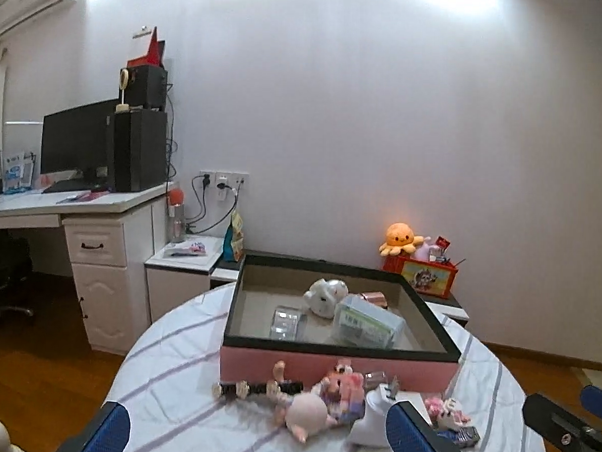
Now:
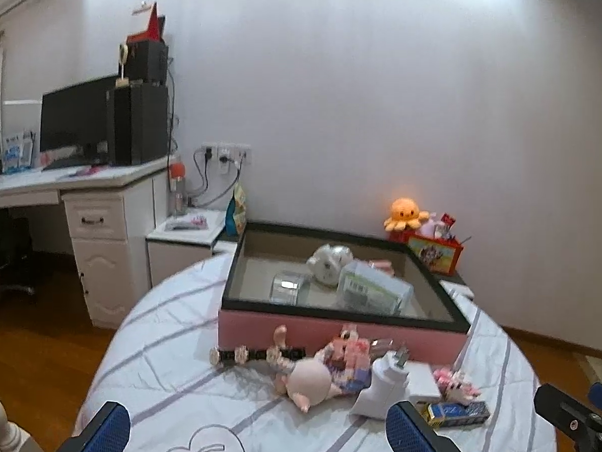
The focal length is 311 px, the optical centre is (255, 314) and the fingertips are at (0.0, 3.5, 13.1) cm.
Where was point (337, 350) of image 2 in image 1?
[332, 384]
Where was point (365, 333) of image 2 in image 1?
[359, 367]
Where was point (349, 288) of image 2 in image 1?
[344, 322]
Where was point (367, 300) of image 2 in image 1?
[362, 334]
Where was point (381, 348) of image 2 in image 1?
[374, 380]
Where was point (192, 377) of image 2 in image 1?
[195, 409]
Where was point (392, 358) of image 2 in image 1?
[384, 391]
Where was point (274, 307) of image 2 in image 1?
[273, 343]
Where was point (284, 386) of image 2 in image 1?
[283, 418]
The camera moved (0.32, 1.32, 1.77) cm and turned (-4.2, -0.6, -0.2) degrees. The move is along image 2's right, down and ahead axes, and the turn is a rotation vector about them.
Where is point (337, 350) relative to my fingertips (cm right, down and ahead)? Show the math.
Same point in image 1: (332, 384)
Lens distortion: too large to triangulate
Estimated depth ≈ 27.7 cm
Right of the camera ≈ 7.5 cm
Down from the camera ≈ 3.3 cm
From the fingertips = (right, down, depth) − fingertips = (7.5, 3.3, 27.7) − (0.0, 3.5, 13.1) = (7.5, -0.2, 14.6) cm
Between the fingers? no
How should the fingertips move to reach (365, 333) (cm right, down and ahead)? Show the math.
Same point in image 1: (359, 367)
Lens distortion: too large to triangulate
Estimated depth ≈ 29.8 cm
Right of the camera ≈ 11.1 cm
Down from the camera ≈ 1.9 cm
From the fingertips = (right, down, depth) − fingertips = (11.1, 1.9, 29.8) − (0.0, 3.5, 13.1) = (11.1, -1.6, 16.7) cm
Between the fingers? no
